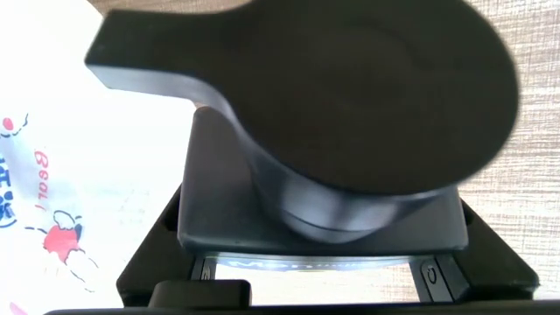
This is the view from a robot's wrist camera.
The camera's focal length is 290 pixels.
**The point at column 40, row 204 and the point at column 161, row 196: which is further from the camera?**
the point at column 40, row 204

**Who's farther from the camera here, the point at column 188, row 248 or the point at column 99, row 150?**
the point at column 99, row 150

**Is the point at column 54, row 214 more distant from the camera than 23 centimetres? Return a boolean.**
true

